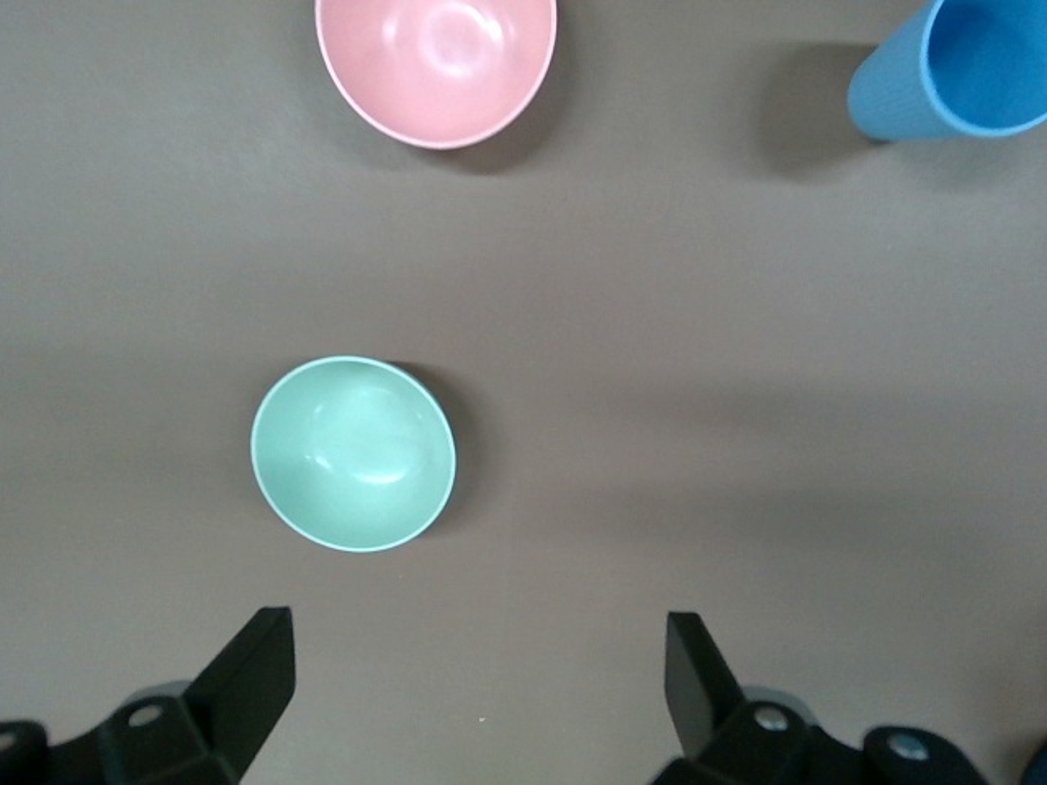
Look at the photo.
Tell me if the blue bowl near column 350, row 437 would slide into a 300 mm opening without touching the sides. (yes/no) -> yes
